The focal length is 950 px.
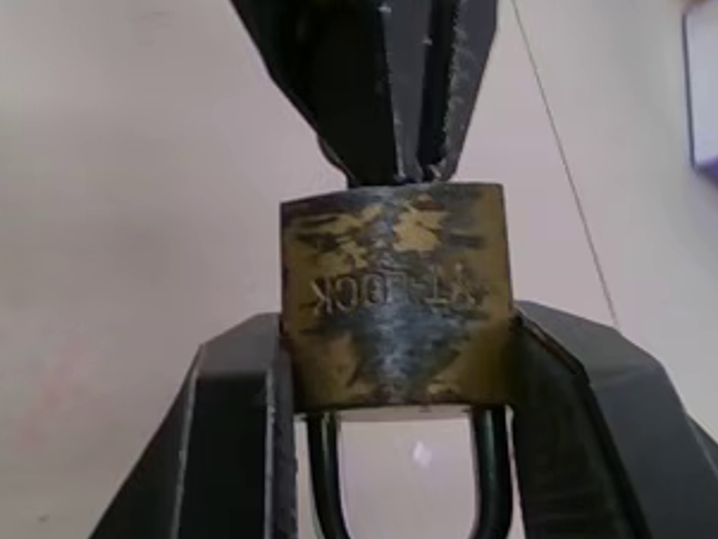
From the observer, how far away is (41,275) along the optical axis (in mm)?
186

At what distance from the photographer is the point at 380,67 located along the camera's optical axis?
0.309ft

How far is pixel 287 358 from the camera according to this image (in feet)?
0.302

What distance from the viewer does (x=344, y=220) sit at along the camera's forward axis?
95 mm

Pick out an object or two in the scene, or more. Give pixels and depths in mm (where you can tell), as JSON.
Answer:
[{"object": "silvery shackle", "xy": [409, 509]}, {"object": "brass padlock", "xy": [394, 304], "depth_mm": 93}]

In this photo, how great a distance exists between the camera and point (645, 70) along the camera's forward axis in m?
0.393

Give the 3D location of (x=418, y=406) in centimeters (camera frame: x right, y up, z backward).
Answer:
(0.6, -1.3, -9.1)

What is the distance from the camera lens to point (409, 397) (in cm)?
9.1

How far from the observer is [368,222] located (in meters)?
0.094

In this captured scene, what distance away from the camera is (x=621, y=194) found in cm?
34.8

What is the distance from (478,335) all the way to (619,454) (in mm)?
26

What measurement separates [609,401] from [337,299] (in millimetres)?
30

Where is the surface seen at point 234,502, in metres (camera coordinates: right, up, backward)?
(-0.009, -0.017, -0.066)
